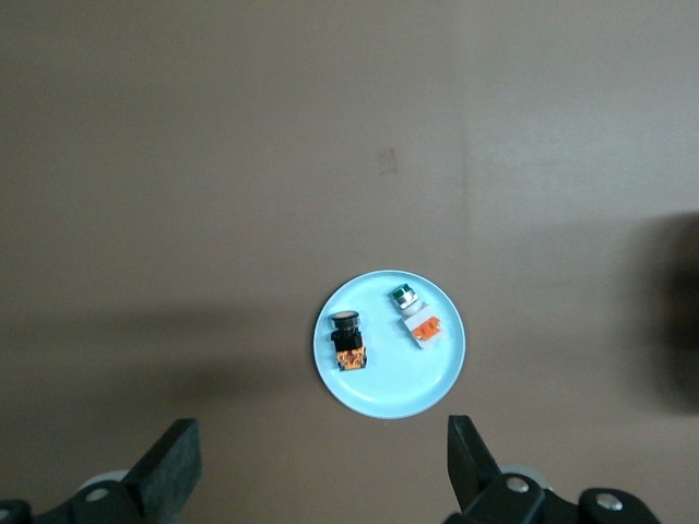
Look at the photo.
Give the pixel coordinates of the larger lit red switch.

I can't tell, because I don't see any larger lit red switch.

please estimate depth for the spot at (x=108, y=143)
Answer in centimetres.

51.6 centimetres

